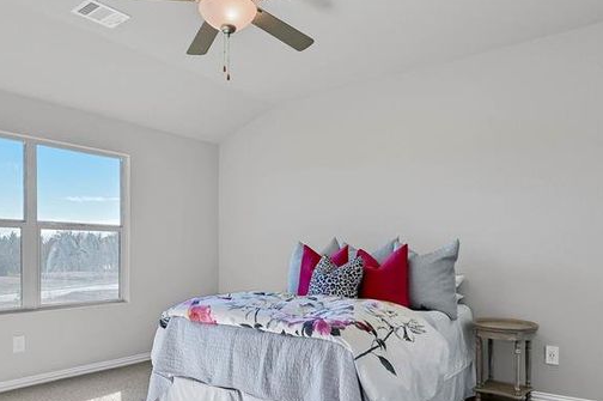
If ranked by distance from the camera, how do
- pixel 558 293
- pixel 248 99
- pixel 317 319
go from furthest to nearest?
1. pixel 248 99
2. pixel 558 293
3. pixel 317 319

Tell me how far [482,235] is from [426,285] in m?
0.75

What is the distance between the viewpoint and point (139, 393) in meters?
3.48

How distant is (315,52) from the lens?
385 centimetres

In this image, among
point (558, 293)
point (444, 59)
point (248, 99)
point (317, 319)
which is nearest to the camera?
point (317, 319)

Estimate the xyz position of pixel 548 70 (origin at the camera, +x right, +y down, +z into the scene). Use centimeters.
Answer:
(169, -87, 358)

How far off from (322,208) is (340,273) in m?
1.36

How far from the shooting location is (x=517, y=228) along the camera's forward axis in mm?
3578

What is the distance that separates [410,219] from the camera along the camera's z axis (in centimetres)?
407

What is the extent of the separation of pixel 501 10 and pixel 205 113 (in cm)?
270

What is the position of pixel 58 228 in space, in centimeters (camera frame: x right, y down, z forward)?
(-207, 24, 411)

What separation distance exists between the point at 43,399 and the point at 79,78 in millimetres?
2409

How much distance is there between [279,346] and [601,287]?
87.3 inches

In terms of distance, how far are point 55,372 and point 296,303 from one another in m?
2.40

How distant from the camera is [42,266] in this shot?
3.96m

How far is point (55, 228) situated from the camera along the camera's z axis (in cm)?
409

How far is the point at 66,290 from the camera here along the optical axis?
162 inches

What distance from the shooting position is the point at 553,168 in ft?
11.4

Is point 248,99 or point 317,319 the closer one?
point 317,319

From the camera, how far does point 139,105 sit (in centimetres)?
441

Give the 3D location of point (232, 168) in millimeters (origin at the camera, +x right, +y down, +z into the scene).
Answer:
(-741, -324, 5325)

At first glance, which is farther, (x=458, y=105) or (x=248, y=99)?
(x=248, y=99)

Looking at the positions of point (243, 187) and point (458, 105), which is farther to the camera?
point (243, 187)
